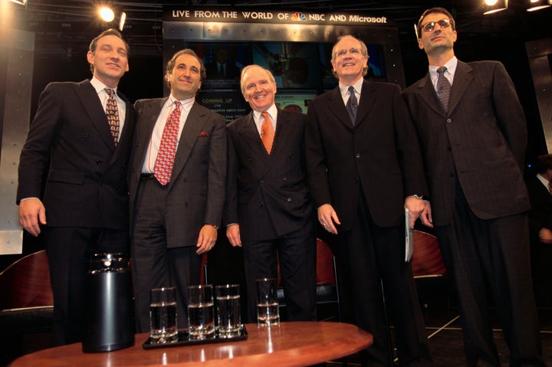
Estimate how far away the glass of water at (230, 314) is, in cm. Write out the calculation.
Endpoints: (226, 284), (230, 338)
Physical size ≈ 18.7 cm
Apparent size = √((230 - 226)² + (338 - 284)²) = 54 px
Focal length ≈ 410 px
Distance from the camera = focal length × physical size / apparent size = 410 × 18.7 / 54 = 142.0 cm
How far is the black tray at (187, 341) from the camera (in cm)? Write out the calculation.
Endpoints: (143, 343), (248, 333)
Physical size ≈ 33.0 cm
Apparent size = √((248 - 143)² + (343 - 333)²) = 105 px
Distance from the camera = focal length × physical size / apparent size = 410 × 33.0 / 105 = 128.9 cm
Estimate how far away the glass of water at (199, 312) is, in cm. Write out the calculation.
Endpoints: (200, 284), (201, 340)
Physical size ≈ 18.9 cm
Apparent size = √((201 - 200)² + (340 - 284)²) = 56 px
Distance from the camera = focal length × physical size / apparent size = 410 × 18.9 / 56 = 138.4 cm
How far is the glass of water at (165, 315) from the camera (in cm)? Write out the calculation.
Endpoints: (163, 287), (164, 343)
Physical size ≈ 19.0 cm
Apparent size = √((164 - 163)² + (343 - 287)²) = 56 px
Distance from the camera = focal length × physical size / apparent size = 410 × 19.0 / 56 = 139.1 cm
